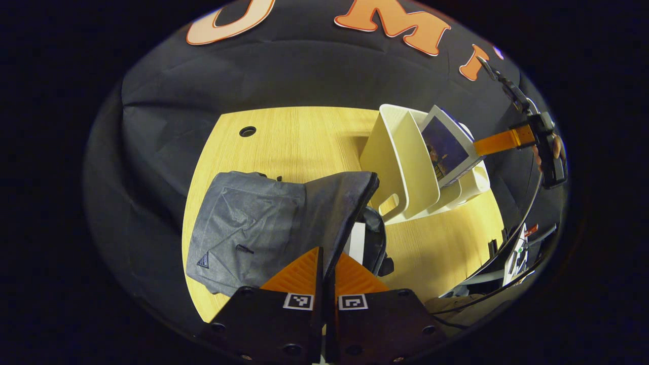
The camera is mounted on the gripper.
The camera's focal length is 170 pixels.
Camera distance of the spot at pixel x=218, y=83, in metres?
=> 0.336 metres.
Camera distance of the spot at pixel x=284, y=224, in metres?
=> 0.313 metres.
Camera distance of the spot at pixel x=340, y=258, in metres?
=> 0.119 metres.
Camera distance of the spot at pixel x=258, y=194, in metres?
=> 0.339 metres.
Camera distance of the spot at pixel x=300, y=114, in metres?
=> 0.528 metres.
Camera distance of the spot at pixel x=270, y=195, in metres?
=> 0.342 metres.
